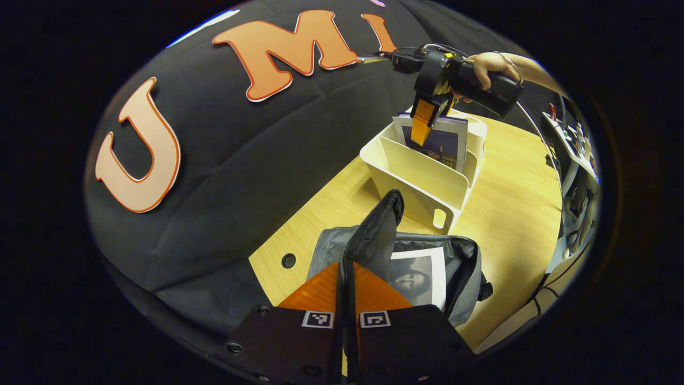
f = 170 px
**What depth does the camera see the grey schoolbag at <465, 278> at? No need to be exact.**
24 centimetres

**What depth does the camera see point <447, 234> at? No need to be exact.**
34 centimetres

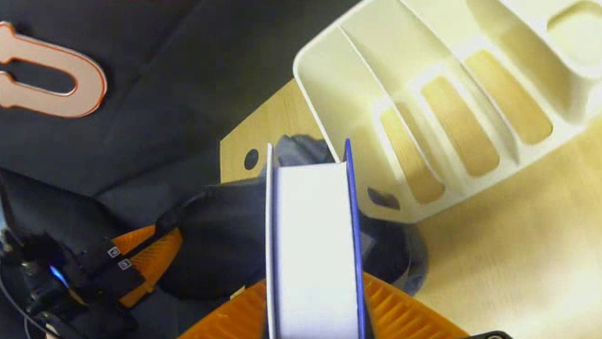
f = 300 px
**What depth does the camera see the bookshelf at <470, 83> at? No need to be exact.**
35 centimetres

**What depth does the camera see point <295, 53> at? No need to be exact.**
57 centimetres

